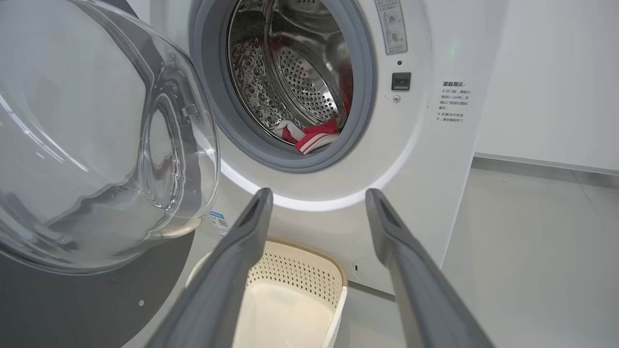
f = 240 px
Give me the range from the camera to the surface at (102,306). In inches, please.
9.1
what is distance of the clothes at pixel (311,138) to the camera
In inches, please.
19.0
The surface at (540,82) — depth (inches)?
26.3
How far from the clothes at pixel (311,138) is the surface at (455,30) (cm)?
29.3
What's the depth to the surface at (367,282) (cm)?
53.6
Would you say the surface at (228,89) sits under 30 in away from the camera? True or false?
True
